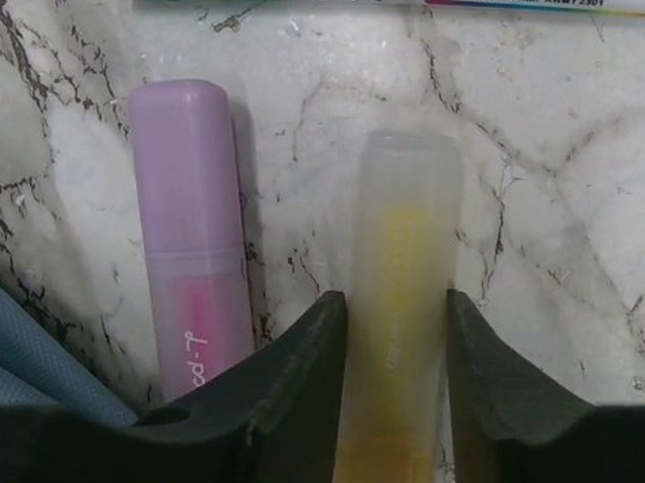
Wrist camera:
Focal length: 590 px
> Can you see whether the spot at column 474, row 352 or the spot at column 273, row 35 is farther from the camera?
the spot at column 273, row 35
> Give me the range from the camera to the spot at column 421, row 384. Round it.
14 cm
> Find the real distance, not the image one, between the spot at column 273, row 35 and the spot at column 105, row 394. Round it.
10 cm
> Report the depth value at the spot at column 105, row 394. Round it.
15 cm
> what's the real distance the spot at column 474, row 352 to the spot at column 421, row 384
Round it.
5 cm
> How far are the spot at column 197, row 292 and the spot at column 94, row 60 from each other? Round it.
7 cm
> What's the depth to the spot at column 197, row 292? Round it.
15 cm
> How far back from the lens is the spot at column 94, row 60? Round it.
17 cm
